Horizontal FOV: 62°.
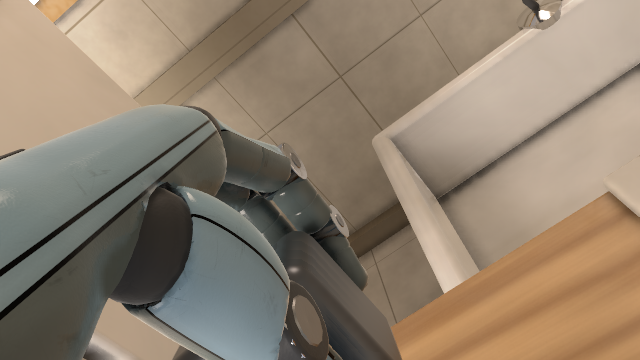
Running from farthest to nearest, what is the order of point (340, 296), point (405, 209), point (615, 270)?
point (405, 209)
point (615, 270)
point (340, 296)

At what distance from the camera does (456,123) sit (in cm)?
137.3

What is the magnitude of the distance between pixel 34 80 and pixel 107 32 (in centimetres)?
92.9

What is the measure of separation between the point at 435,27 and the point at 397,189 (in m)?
0.68

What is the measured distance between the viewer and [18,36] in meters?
0.69

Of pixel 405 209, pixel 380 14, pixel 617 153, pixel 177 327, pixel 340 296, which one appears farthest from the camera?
pixel 380 14

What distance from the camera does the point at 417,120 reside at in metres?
1.35

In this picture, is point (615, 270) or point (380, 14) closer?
point (615, 270)

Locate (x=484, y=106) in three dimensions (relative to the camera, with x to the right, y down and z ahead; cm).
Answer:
(42.1, -18.8, 135.9)

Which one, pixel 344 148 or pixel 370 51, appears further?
pixel 344 148

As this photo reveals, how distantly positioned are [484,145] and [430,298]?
20.31 inches

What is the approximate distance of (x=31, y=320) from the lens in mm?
64

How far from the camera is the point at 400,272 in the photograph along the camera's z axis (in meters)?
1.79

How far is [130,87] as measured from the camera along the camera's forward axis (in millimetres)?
1589

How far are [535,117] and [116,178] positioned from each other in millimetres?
1442

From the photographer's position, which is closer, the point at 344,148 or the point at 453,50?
the point at 453,50

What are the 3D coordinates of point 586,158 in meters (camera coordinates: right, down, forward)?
(0.635, -0.051, 1.266)

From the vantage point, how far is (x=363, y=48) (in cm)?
162.3

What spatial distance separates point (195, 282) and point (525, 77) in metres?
1.37

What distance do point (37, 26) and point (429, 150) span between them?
96.1 cm

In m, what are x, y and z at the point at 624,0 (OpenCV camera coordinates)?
(0.725, -0.427, 1.265)

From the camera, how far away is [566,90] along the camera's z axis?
136.7 centimetres

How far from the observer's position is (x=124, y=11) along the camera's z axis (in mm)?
1479
